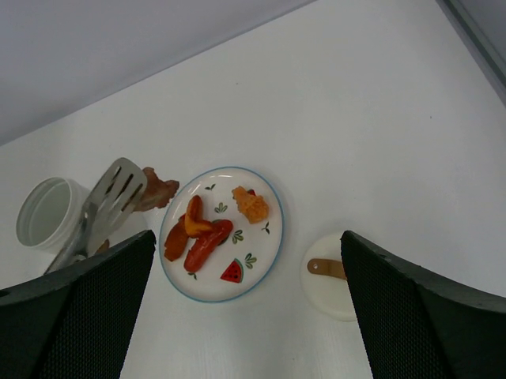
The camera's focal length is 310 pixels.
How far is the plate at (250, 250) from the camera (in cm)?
47.2
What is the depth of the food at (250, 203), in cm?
45.2
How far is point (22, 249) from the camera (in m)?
0.64
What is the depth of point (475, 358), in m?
0.06
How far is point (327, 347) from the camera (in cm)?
36.2
